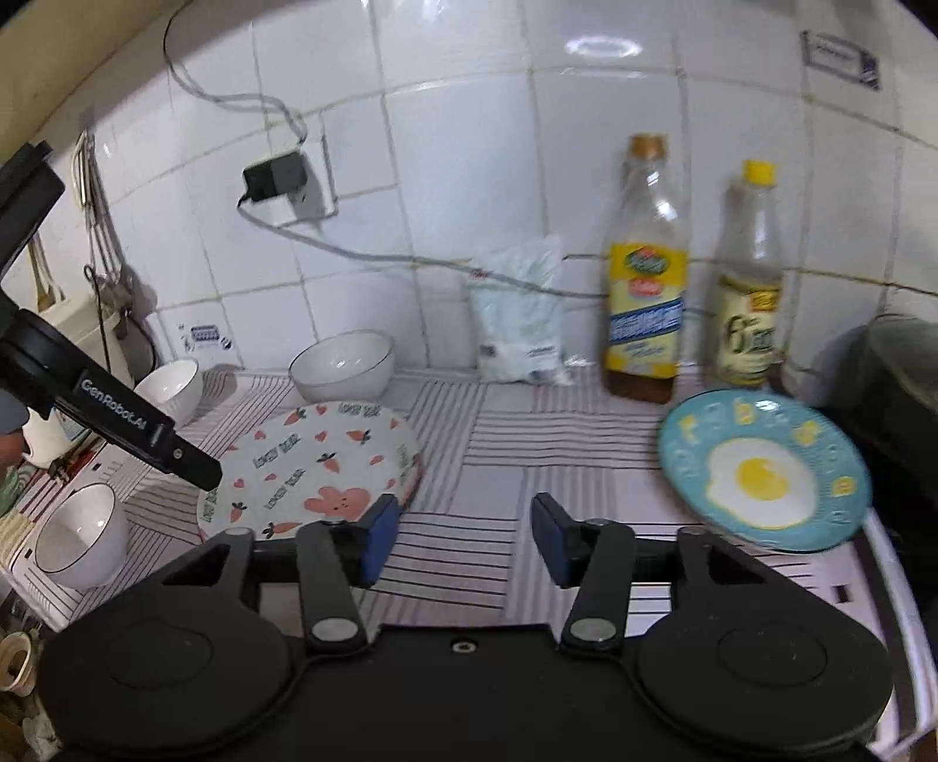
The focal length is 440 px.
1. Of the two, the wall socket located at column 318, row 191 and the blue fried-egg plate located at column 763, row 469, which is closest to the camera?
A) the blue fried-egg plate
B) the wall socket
A)
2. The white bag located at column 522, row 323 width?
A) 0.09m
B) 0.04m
A)
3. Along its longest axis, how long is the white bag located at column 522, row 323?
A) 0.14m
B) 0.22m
A)
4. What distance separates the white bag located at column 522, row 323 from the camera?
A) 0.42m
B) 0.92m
A)
